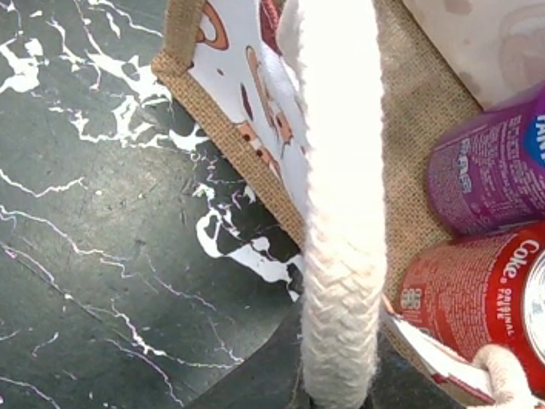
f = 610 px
What's the range from the camera to pixel 428,103? Give it in centimeters. Answer: 31.6 cm
farther from camera: pixel 458,189 or pixel 502,312? Answer: Pixel 458,189
Which is further off, pixel 139,88 or pixel 236,83? Answer: Pixel 139,88
If I'm looking through this camera, how far away is pixel 488,242? Give it in centimeters. Answer: 23.1 cm
Find the distance between pixel 428,103 and pixel 139,88. Give it in centimeters. Answer: 14.6 cm
how far away is pixel 236,83 from pixel 458,189
Give it in centimeters. Answer: 11.9 cm
